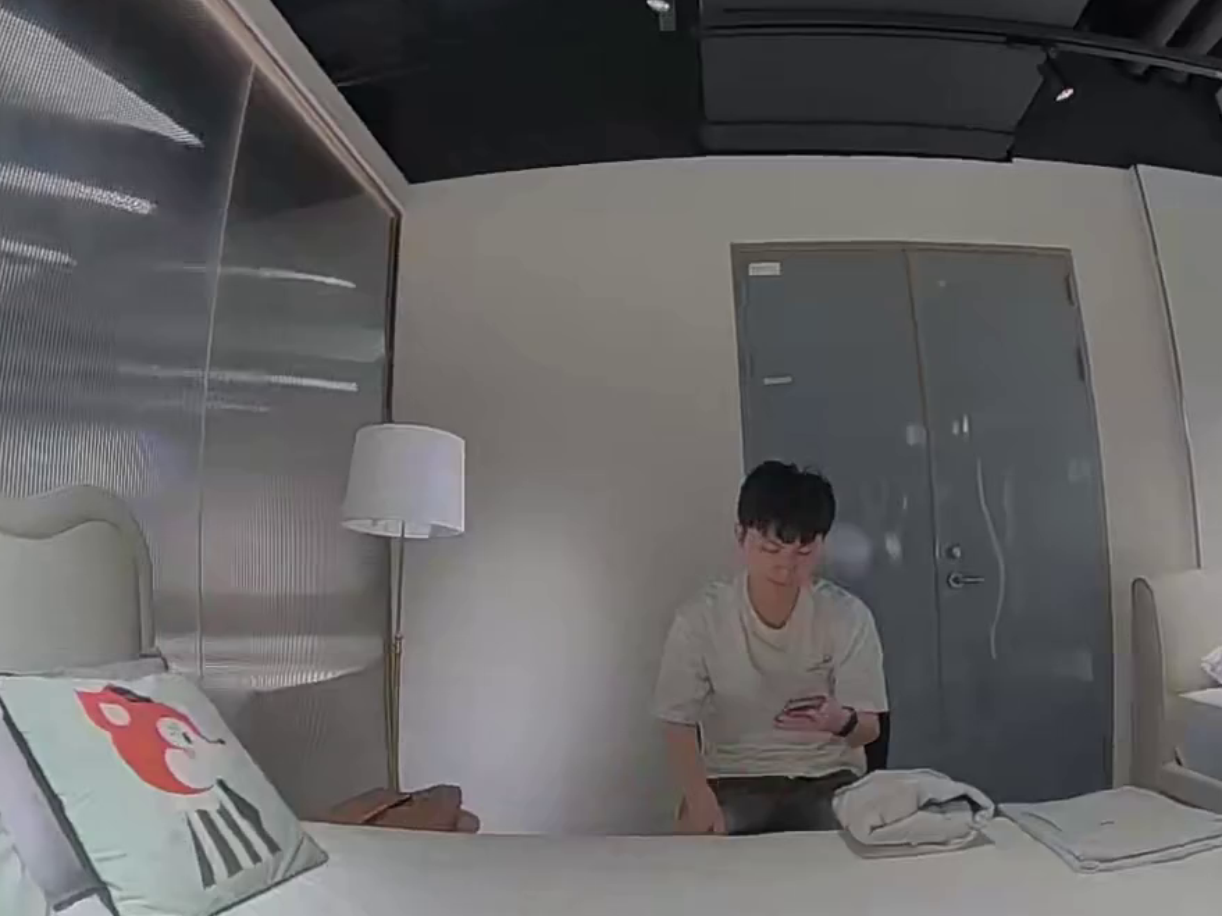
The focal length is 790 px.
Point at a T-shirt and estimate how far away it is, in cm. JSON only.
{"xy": [729, 672], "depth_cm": 168.3}
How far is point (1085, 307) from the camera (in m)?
2.84
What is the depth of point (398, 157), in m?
3.08
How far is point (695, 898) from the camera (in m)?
0.97
